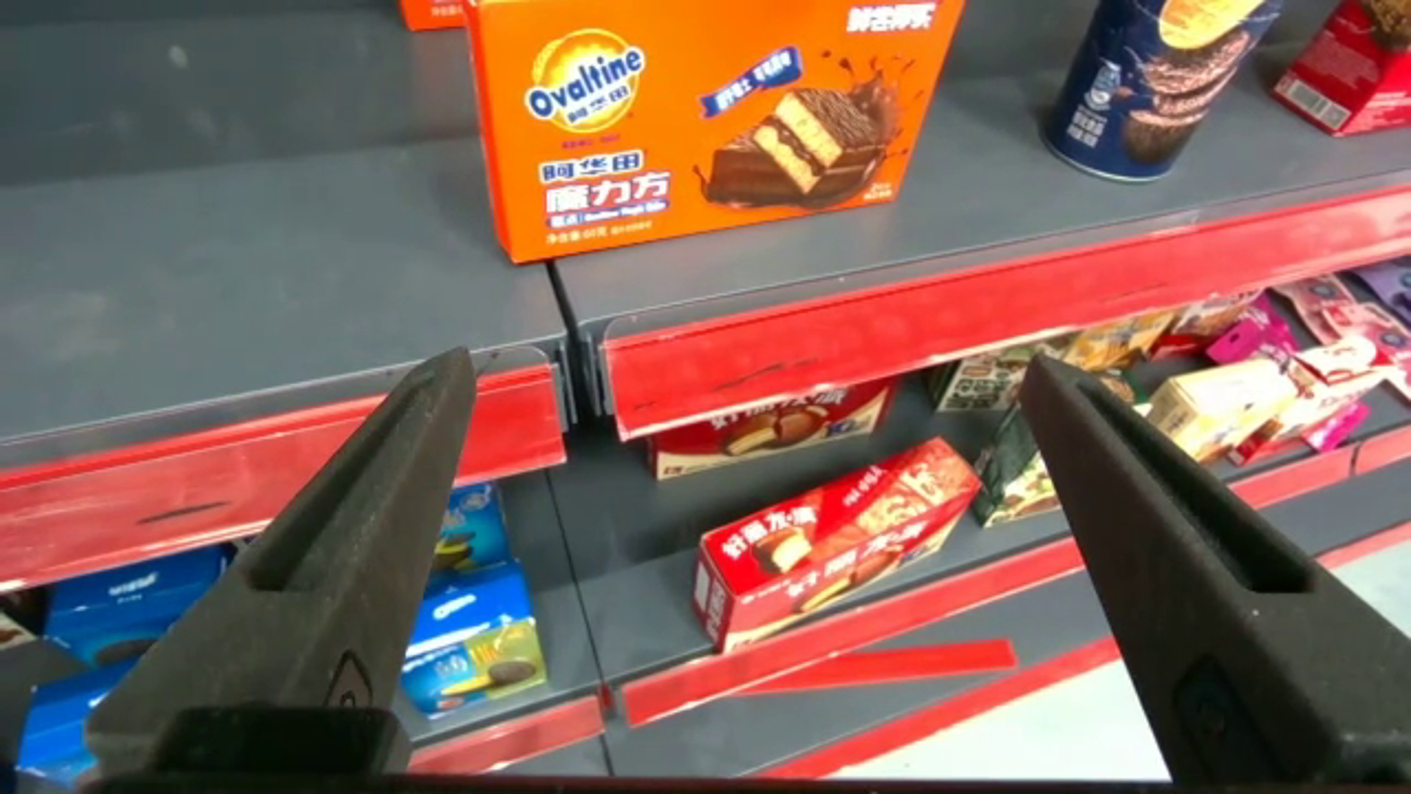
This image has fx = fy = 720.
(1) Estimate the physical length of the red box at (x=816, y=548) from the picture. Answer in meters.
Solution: Estimated 0.245 meters.
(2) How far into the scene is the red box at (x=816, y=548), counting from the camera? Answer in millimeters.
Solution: I'd estimate 536 millimeters.
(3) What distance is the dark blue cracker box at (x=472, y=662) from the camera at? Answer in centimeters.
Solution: About 49.2 centimeters from the camera.
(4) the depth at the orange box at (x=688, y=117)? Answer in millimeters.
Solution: That's 252 millimeters.
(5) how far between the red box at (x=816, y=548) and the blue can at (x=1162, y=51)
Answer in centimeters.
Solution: Straight line: 36.7 centimeters.
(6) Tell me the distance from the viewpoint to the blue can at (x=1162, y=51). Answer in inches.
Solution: Close to 11.7 inches.
